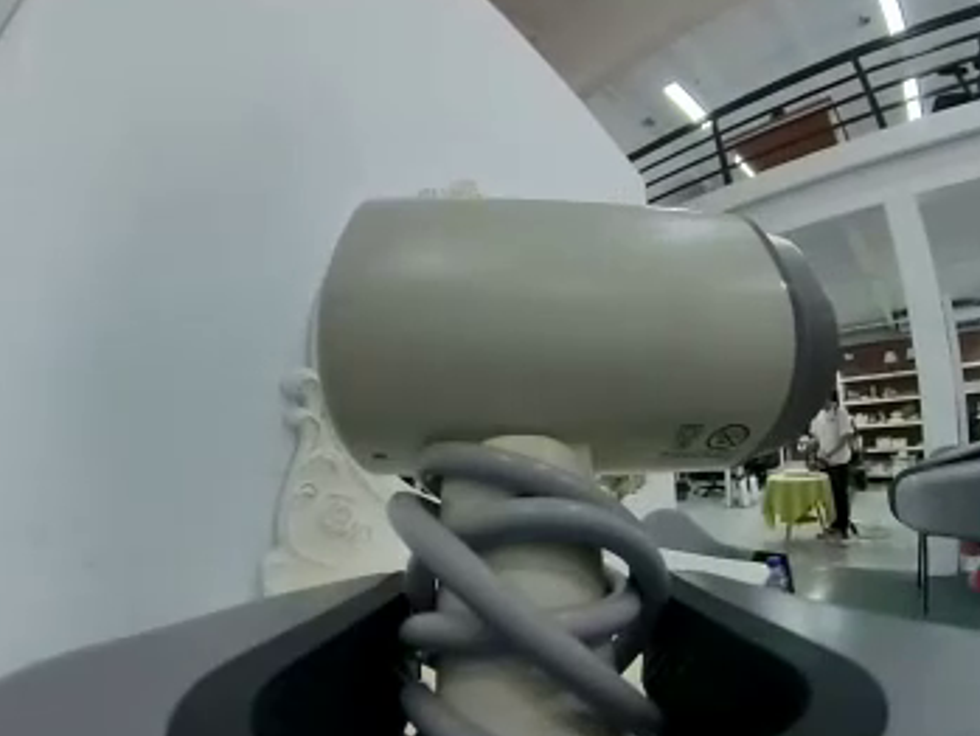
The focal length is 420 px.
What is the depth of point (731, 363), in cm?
9.9
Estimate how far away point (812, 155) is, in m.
2.545
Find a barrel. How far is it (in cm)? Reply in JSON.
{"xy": [560, 341], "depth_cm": 9.6}
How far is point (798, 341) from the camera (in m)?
0.098
